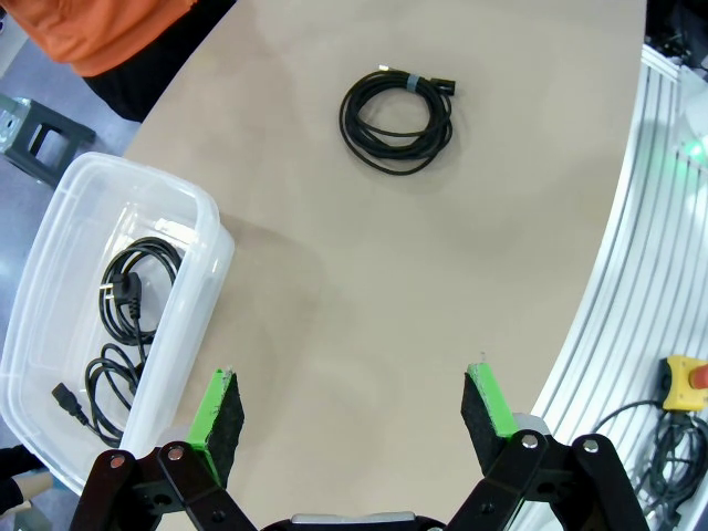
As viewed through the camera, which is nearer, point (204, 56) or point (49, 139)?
point (204, 56)

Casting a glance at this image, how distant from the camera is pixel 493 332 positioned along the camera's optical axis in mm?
391

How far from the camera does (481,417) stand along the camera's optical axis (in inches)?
4.54

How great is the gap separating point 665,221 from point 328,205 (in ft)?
1.840

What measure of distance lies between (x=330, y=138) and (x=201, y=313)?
0.795 feet

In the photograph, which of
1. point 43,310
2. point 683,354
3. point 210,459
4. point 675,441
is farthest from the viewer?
point 683,354

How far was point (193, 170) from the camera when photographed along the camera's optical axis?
0.463 metres

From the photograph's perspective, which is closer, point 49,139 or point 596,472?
point 596,472

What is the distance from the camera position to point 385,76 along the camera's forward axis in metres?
0.438

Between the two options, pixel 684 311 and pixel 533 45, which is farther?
pixel 684 311

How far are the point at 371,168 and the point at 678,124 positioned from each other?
0.636m

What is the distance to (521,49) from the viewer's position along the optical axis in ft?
1.458

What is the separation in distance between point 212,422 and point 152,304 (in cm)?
37.1

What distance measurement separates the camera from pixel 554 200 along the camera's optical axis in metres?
0.407

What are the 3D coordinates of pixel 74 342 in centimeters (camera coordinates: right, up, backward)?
(-35.2, -8.8, -41.8)

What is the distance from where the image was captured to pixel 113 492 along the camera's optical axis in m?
0.074

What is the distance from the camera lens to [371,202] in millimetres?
429

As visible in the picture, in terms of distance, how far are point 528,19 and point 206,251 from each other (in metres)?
0.524

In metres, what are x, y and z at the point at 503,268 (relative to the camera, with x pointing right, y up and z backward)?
(0.159, 0.005, -0.401)

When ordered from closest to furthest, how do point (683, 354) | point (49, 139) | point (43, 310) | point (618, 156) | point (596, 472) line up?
point (596, 472)
point (43, 310)
point (618, 156)
point (683, 354)
point (49, 139)

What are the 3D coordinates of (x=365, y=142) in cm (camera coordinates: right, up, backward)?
(1.4, 14.5, -42.9)

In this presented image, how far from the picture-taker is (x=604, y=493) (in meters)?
0.071

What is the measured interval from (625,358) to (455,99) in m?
0.451
